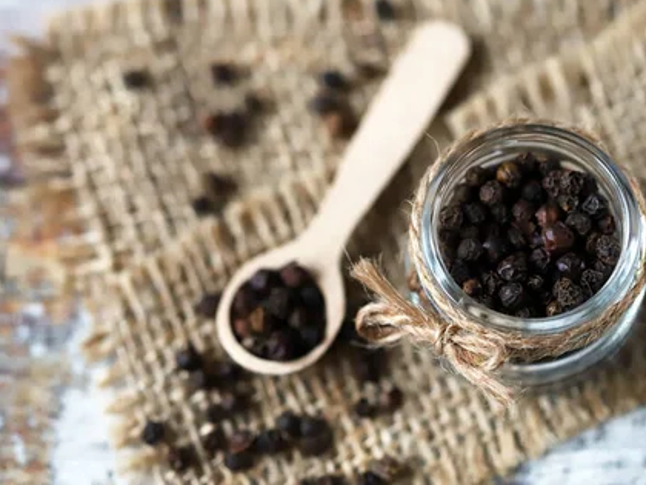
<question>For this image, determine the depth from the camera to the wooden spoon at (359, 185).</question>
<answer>30.1 cm</answer>
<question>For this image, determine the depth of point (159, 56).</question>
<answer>32.1 cm</answer>
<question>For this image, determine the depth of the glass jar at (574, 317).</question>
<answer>24.8 cm</answer>
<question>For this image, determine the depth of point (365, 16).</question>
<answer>32.2 cm</answer>
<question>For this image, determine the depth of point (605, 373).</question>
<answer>29.3 cm</answer>
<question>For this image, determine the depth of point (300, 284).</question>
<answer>29.5 cm</answer>
